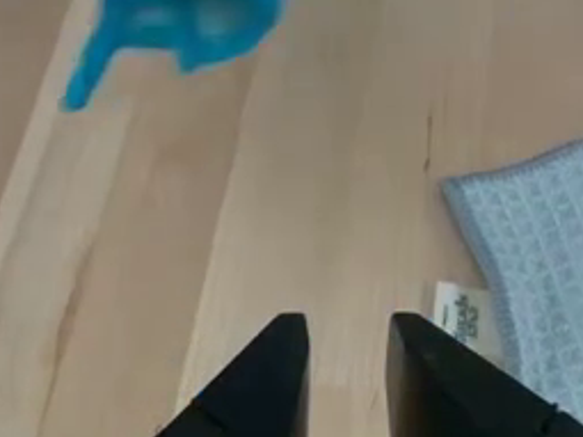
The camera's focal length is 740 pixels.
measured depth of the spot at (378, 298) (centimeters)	25.6
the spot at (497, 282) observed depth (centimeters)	24.7
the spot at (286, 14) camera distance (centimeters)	31.1
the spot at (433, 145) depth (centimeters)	27.6
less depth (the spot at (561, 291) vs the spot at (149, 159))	spot at (561, 291)
